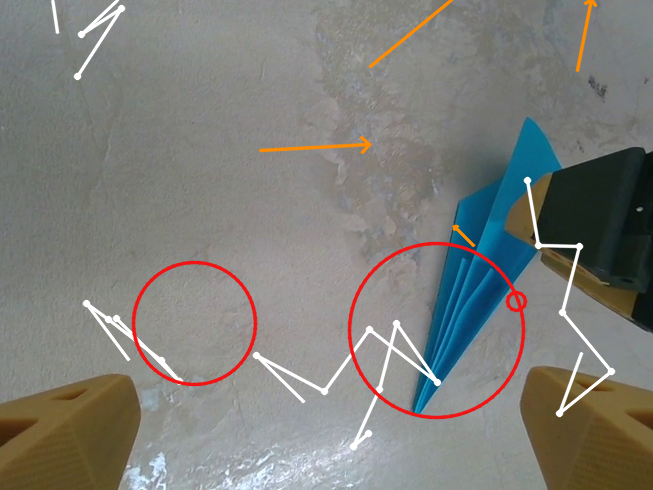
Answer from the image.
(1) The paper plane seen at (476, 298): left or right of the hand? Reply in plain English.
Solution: From the hand's current position, the paper plane seen at (476, 298) is to the right.
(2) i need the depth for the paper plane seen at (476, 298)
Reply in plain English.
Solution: Along the camera's viewing axis, the paper plane seen at (476, 298) is 254 mm out.
